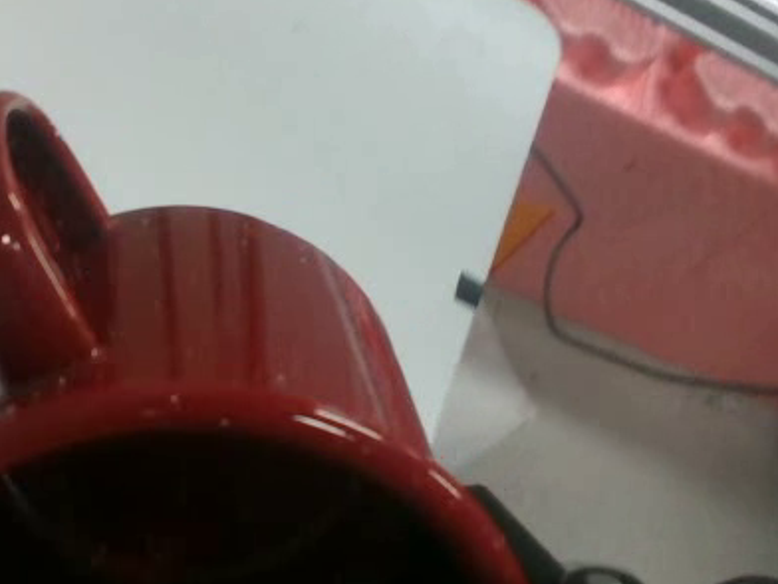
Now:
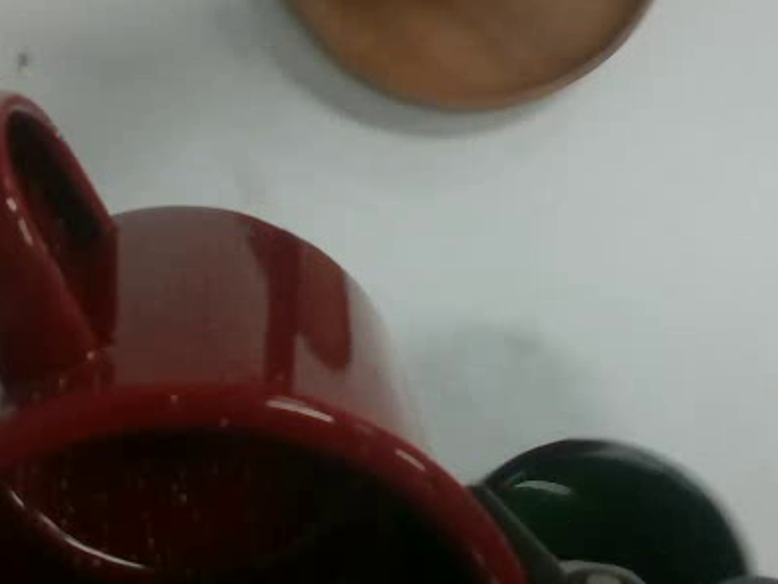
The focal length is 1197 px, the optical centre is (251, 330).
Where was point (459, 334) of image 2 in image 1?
out of view
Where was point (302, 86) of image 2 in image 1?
out of view
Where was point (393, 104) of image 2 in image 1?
out of view
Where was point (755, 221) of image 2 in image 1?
out of view
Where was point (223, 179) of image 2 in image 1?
out of view
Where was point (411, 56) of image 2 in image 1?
out of view
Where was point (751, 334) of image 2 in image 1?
out of view
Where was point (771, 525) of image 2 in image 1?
out of view
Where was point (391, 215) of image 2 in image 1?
out of view
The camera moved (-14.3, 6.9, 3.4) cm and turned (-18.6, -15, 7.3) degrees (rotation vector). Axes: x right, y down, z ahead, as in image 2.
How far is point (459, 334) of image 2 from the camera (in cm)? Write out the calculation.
In image 1: out of view, so can't triangulate
Depth by eye ~ 43.7 cm
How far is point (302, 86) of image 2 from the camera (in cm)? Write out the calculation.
In image 1: out of view, so can't triangulate
Depth by eye ~ 45.2 cm
